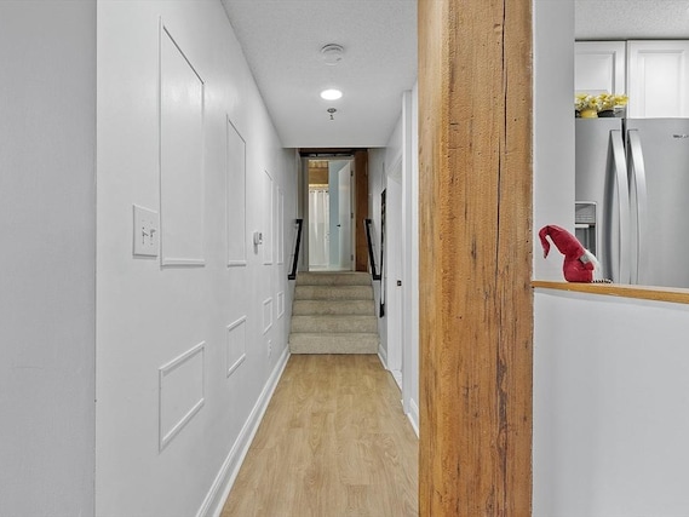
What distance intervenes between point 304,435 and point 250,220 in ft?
4.75

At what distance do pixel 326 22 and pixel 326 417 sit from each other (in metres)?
2.56

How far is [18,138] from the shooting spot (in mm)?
776

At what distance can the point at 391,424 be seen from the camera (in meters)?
3.10

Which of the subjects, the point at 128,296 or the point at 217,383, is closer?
the point at 128,296

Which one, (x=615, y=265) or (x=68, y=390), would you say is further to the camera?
(x=615, y=265)

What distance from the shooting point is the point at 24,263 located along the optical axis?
2.59 ft

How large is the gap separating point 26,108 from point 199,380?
1.19m

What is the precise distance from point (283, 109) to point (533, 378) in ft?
10.4

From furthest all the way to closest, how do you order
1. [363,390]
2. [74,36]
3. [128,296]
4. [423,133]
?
[363,390]
[423,133]
[128,296]
[74,36]

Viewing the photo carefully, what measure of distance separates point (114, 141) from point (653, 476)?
4.03 ft

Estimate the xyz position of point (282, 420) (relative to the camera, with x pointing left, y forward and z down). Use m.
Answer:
(0.44, 3.17, 1.16)

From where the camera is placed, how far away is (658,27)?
242cm

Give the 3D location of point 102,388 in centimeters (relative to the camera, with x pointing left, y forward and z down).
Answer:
(55, 99, 29)

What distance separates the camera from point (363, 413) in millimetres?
3326

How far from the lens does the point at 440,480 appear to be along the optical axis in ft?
3.65

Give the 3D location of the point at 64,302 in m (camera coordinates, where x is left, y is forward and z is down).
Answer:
(0.57, 0.89, 0.09)

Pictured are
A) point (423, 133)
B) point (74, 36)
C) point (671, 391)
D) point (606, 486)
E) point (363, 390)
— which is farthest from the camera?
point (363, 390)

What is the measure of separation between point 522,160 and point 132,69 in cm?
103

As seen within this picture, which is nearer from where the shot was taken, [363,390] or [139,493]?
[139,493]

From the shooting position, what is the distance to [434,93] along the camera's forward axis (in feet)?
4.02

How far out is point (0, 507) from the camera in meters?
0.73

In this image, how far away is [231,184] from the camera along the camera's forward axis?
2324 millimetres
